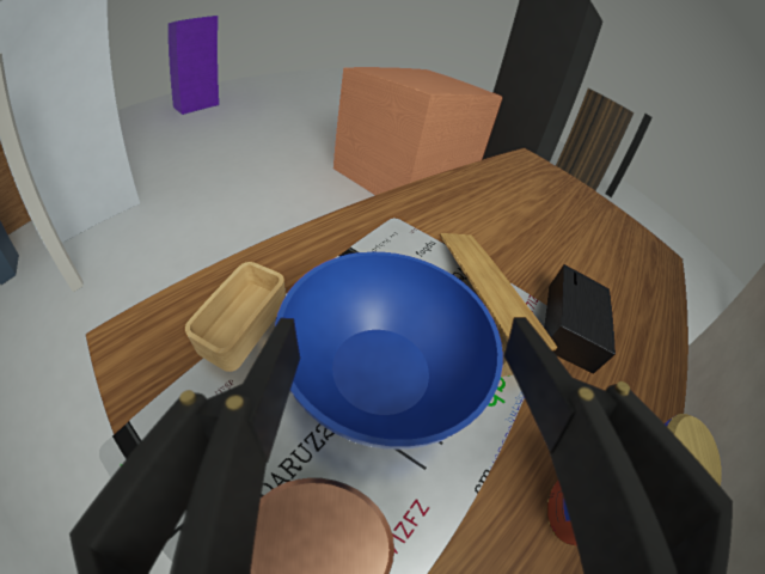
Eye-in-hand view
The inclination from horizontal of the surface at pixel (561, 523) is 90°.
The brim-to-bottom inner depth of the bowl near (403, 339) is 2.1 inches.
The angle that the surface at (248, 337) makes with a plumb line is 1°.
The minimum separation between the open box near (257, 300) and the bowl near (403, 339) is 1.3 inches.
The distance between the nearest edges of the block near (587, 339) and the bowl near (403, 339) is 3.6 inches.
